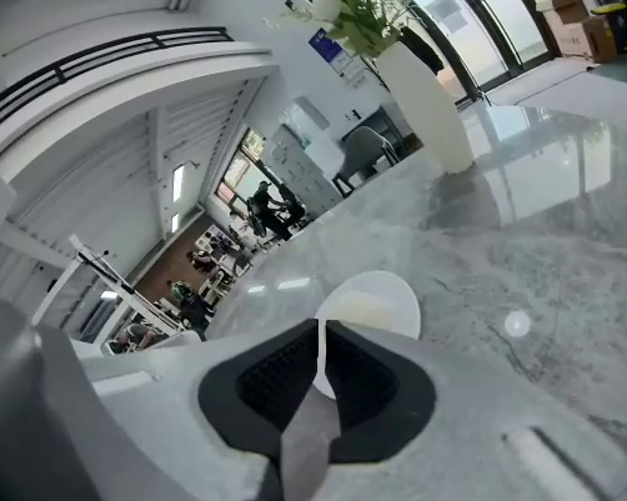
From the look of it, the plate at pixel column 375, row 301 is 0.22 m from the camera.
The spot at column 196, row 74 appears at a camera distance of 1.32 m.
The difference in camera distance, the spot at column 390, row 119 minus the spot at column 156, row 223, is -1.77 m.
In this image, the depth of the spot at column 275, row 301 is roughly 0.45 m.
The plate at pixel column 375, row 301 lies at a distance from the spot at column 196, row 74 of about 2.54 m.
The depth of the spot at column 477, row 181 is 0.20 m.
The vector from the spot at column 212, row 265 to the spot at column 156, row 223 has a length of 1.79 m.
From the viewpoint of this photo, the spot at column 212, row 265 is 4.46 m away.
